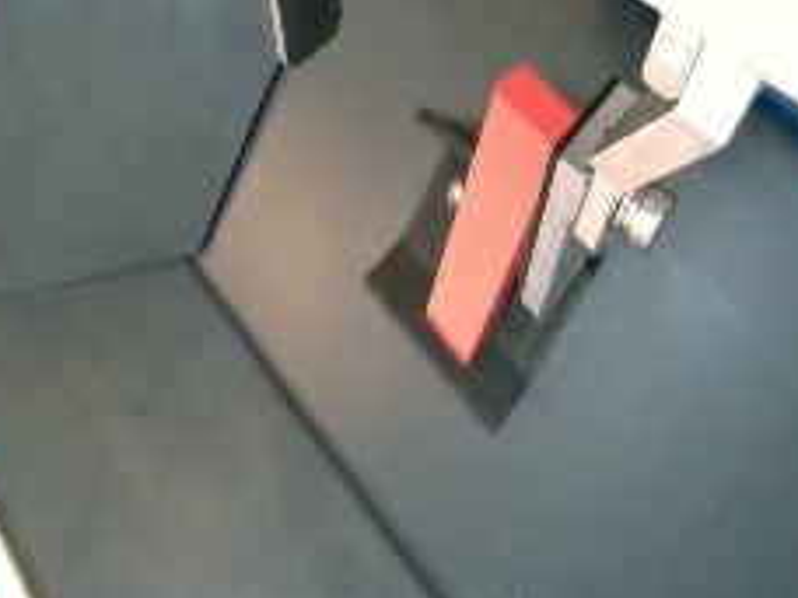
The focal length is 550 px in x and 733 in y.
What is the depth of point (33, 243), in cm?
47.3
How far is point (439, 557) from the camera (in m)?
0.412
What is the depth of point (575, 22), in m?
0.353
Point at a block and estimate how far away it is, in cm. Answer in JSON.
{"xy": [526, 120], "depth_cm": 25.7}
